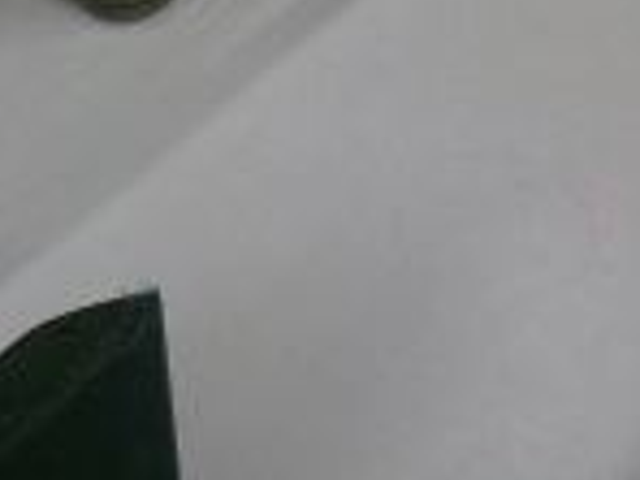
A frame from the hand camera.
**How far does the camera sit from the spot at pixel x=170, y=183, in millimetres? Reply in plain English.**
The distance between the lens and the spot at pixel x=170, y=183 is 190mm.

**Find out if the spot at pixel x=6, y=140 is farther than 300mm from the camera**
No.

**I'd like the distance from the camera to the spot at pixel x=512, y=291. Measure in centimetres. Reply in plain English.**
From the viewpoint of this photo, the spot at pixel x=512, y=291 is 17.3cm away.

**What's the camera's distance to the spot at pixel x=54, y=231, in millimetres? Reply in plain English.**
The spot at pixel x=54, y=231 sits 183mm from the camera.

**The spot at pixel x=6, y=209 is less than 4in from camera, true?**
No.

